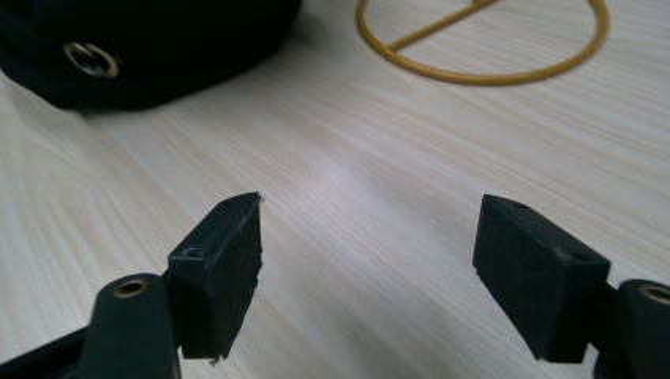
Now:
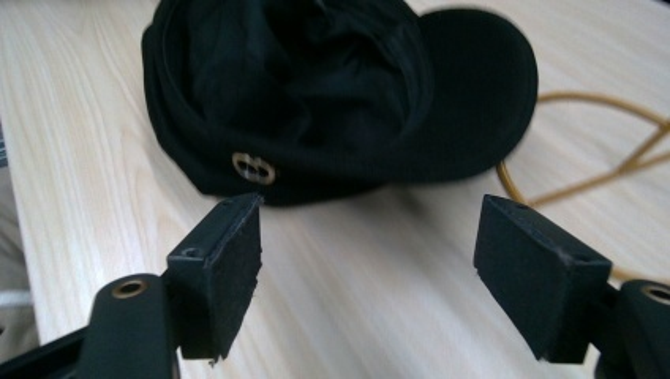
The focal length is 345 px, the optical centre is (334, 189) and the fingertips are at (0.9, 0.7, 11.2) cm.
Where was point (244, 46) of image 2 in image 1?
out of view
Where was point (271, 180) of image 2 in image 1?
[115, 71]
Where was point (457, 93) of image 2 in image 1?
out of view
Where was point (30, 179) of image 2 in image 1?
out of view
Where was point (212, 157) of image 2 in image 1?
[45, 58]
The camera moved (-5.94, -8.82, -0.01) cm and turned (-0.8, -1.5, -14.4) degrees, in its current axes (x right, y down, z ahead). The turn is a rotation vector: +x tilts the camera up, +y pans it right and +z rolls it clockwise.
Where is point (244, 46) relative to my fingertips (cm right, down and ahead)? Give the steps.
Same point in image 1: out of view, so can't triangulate
Depth ≈ 21.1 cm
Right of the camera = (x − centre x) × depth / focal length = (244 − 334) × 21.1 / 345 = -5.5 cm
Down from the camera = (y − centre y) × depth / focal length = (46 − 189) × 21.1 / 345 = -8.7 cm
Offset = (right, down, depth) − fingertips = (-5.5, -8.7, 21.1) − (0.9, 0.7, 11.2) = (-6.4, -9.4, 9.9) cm
Between the fingers? no
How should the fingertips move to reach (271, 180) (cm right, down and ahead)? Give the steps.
Same point in image 1: (115, 71)
Lens distortion: small
Without the rotation = (115, 71) rotated by (0.8, 1.5, 14.4) degrees = (162, 18)
Shift in y = 18 − 180 = -162 px
Pixels from centre = 18 − 189 = -171 px
Depth = (focal length × move down − pixels from centre × move ahead) / shift = (345 × (-8.82) − (-171) × (-0.01)) / (-162) = (-3042.9 − 1.71) / (-162) = -3044.61 / (-162) = 18.8 cm
Right of the camera = (x − centre x) × depth / focal length = (271 − 334) × 18.8 / 345 = -3.4 cm
Down from the camera = (y − centre y) × depth / focal length = (180 − 189) × 18.8 / 345 = -0.5 cm
Offset = (right, down, depth) − fingertips = (-3.4, -0.5, 18.8) − (0.9, 0.7, 11.2) = (-4.3, -1.2, 7.6) cm
Between the fingers? no
